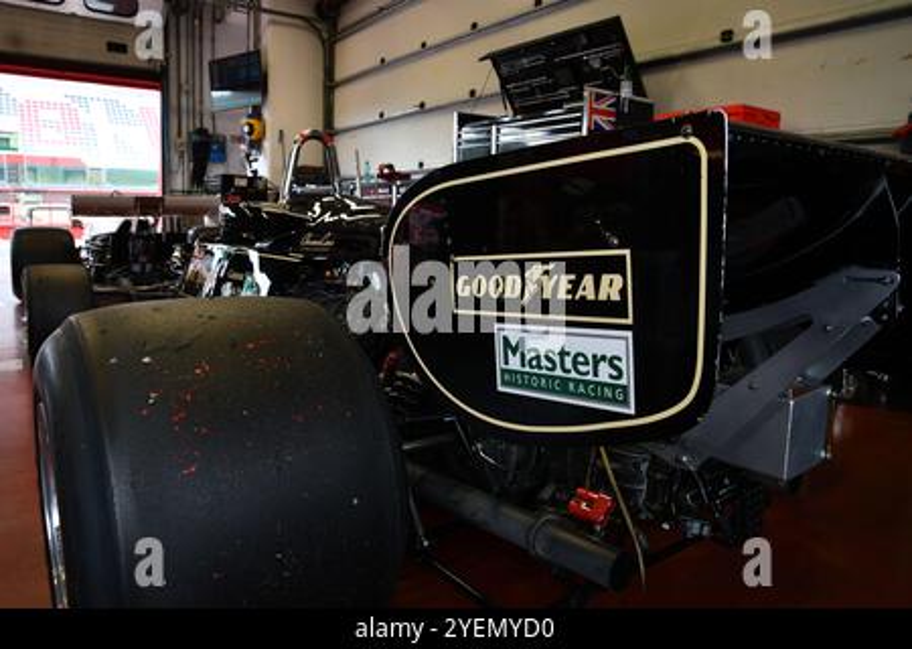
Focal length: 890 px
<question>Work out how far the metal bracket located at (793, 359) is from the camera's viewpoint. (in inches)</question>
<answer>That's 43.8in.</answer>
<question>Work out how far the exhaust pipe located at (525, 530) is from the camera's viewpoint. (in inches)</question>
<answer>That's 45.3in.</answer>
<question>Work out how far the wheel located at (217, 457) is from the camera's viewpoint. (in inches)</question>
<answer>That's 33.2in.</answer>
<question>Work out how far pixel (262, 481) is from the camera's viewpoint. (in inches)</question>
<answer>That's 33.5in.</answer>
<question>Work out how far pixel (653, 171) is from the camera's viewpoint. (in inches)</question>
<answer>That's 33.1in.</answer>
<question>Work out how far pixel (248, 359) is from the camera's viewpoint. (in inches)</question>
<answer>That's 35.6in.</answer>
